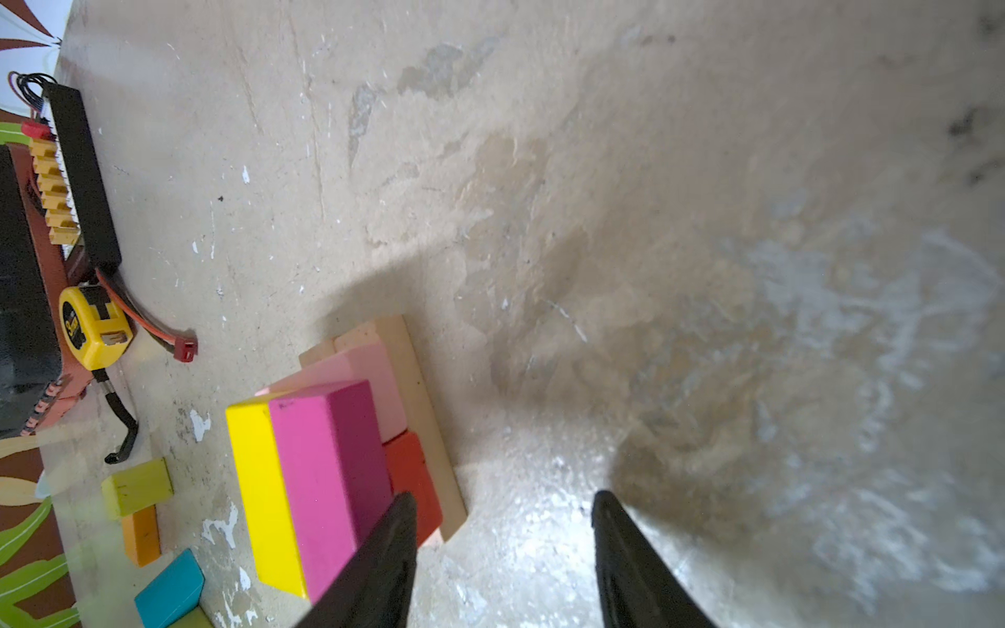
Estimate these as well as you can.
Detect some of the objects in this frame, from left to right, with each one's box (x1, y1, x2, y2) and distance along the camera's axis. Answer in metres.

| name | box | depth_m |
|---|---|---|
| yellow tape measure | [60, 286, 133, 371] | 0.256 |
| wooden block | [102, 458, 173, 519] | 0.258 |
| wooden block | [121, 506, 161, 567] | 0.288 |
| wooden block | [135, 549, 205, 628] | 0.255 |
| yellow block | [226, 395, 308, 599] | 0.112 |
| pink block | [256, 343, 406, 442] | 0.114 |
| pink block | [269, 381, 392, 602] | 0.093 |
| wooden block | [300, 315, 467, 541] | 0.128 |
| orange block | [383, 431, 443, 545] | 0.112 |

